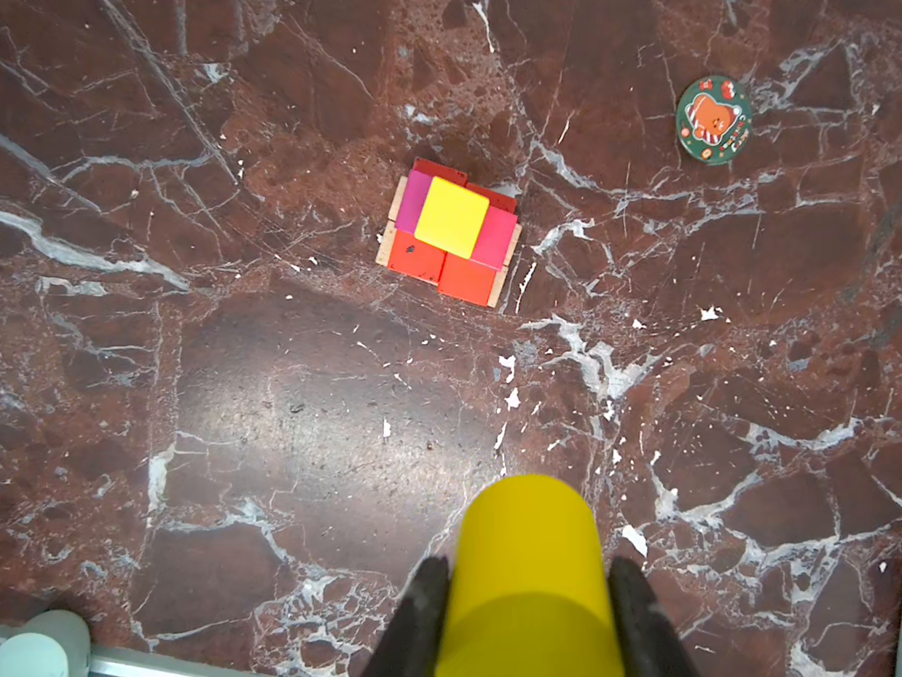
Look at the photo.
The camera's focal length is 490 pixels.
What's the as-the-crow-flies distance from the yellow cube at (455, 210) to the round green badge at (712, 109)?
17.8 centimeters

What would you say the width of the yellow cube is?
3.0 centimeters

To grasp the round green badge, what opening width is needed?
4.6 centimeters

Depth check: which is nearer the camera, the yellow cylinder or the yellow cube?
The yellow cylinder

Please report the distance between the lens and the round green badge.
30.6 centimeters

